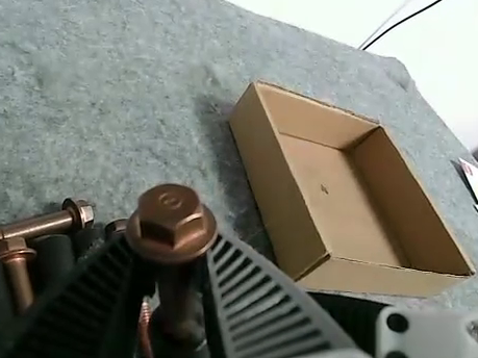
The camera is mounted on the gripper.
Question: What gripper opening do I need for the copper-coloured hex flange-head bolt located at (x=171, y=229)? Answer in a sentence.
Answer: The real width of the copper-coloured hex flange-head bolt located at (x=171, y=229) is roughly 2 cm.

